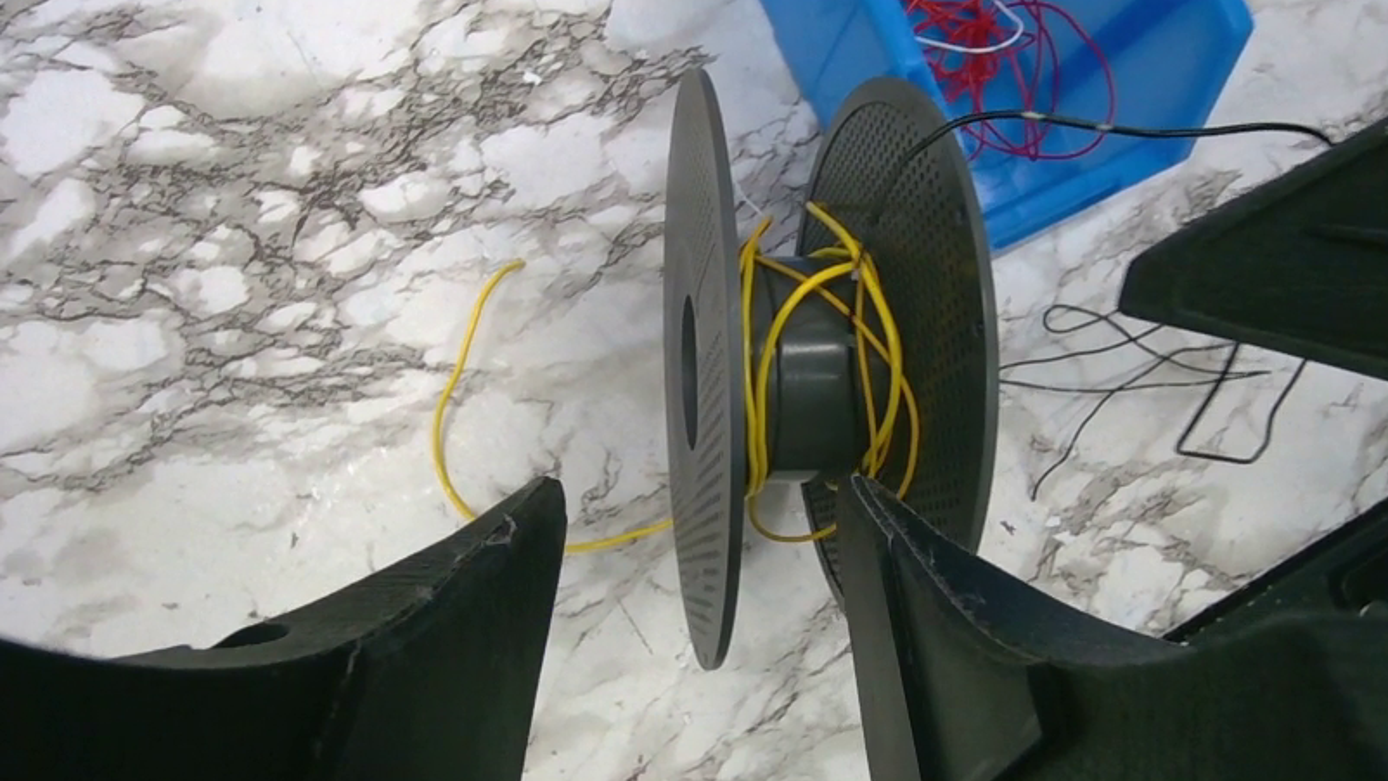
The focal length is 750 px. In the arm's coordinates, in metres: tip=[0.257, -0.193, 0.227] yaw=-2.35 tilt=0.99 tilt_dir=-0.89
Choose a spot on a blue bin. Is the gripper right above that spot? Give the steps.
Blue bin: pixel (1169, 25)
Where the gripper would land: (645, 485)
Offset right in the image ≈ 0.219 m
Offset up in the image ≈ 0.199 m
Image right, in the arm's axes = (cos(yaw), sin(yaw)) = (cos(-2.35), sin(-2.35)) = (-0.703, -0.711)
Image up, in the arm's axes = (-sin(yaw), cos(yaw)) = (0.711, -0.703)
Move = offset right × image right + offset up × image up = 0.219 × (-0.703, -0.711) + 0.199 × (0.711, -0.703) = (-0.012, -0.296) m
New position = tip + move = (0.257, -0.193) + (-0.012, -0.296) = (0.245, -0.489) m
Length of the move = √((-0.012)² + (-0.296)²) = 0.296 m
Lined up (within 0.02 m)? 0.296 ≥ 0.02, so no
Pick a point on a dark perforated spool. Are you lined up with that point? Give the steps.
Dark perforated spool: pixel (925, 241)
Where the gripper would land: (645, 485)
Offset right in the image ≈ 0.069 m
Offset up in the image ≈ 0.070 m
Image right, in the arm's axes = (cos(yaw), sin(yaw)) = (cos(-2.35), sin(-2.35)) = (-0.703, -0.711)
Image up, in the arm's axes = (-sin(yaw), cos(yaw)) = (0.711, -0.703)
Move = offset right × image right + offset up × image up = 0.069 × (-0.703, -0.711) + 0.070 × (0.711, -0.703) = (0.001, -0.098) m
New position = tip + move = (0.257, -0.193) + (0.001, -0.098) = (0.258, -0.291) m
Length of the move = √(0.001² + (-0.098)²) = 0.098 m
Lined up (within 0.02 m)? 0.098 ≥ 0.02, so no
